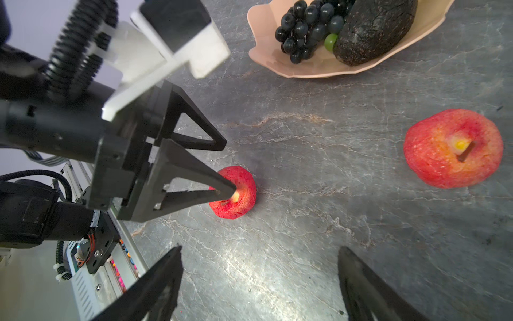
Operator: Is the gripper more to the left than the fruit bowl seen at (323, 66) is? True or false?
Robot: True.
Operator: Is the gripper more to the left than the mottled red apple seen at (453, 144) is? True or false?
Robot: True.
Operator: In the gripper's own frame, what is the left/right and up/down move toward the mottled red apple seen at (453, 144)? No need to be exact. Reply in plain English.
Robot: It's 14 cm right and 3 cm up in the gripper's frame.
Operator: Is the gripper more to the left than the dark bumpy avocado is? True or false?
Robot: True.
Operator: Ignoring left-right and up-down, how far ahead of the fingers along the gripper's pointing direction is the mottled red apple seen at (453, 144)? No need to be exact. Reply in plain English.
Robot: Approx. 6 cm.
